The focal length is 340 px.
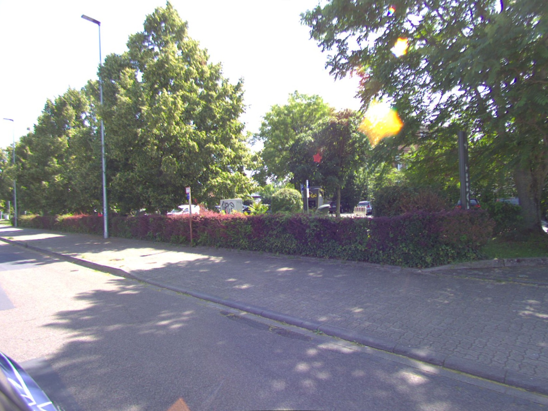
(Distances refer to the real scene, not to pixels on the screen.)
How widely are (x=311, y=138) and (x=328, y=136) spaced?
125 centimetres

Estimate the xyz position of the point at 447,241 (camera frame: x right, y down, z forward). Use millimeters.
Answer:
(3474, 711, 6690)

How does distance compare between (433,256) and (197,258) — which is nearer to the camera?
(433,256)

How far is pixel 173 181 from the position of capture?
1507 centimetres

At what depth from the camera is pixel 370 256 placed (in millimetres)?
7465

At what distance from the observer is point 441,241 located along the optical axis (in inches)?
263

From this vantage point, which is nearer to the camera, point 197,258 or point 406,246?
point 406,246

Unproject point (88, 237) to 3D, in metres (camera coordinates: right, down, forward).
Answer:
(-9.62, 1.61, 18.23)

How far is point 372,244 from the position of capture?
739 centimetres

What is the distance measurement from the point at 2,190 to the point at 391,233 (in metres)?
55.3

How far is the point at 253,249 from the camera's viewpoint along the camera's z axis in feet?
32.9

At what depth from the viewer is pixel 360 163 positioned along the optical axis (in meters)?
24.1

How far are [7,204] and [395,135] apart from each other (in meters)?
52.1

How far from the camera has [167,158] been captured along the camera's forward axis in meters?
14.6

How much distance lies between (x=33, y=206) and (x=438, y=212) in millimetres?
38864

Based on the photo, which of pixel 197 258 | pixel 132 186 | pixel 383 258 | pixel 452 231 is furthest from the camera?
pixel 132 186

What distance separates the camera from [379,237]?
7.34 m

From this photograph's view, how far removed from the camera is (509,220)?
8887 millimetres

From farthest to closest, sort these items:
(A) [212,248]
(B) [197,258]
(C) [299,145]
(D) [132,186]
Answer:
(C) [299,145]
(D) [132,186]
(A) [212,248]
(B) [197,258]

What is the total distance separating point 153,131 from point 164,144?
164cm

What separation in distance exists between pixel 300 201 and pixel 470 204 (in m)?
10.5

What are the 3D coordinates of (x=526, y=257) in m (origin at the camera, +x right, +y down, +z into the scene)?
(5.35, 1.07, 7.02)

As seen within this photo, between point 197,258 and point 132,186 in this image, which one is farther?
point 132,186
